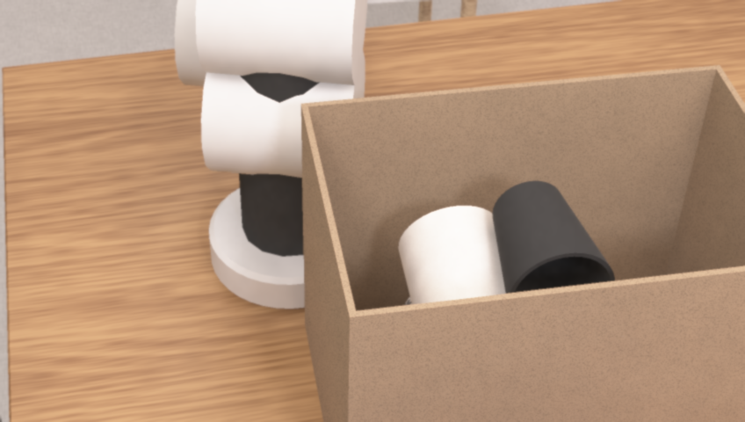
Input: Camera distance of the cup @ [543, 238]?
Output: 802 mm
Input: pixel [266, 327] vs pixel [107, 69], which is further away
Output: pixel [107, 69]
Input: how far away is pixel [634, 214] from the camera in this shot
Output: 993 mm
Input: Find the depth of pixel [329, 69].
Output: 896 mm
Input: How far apart are pixel [30, 421] and the cup @ [543, 238] in real space, point to point?
Output: 406 mm
Input: Pixel [186, 138] further away than pixel [30, 421]?
Output: yes
Input: what is distance of pixel [427, 83] to the camera
Output: 1258 mm
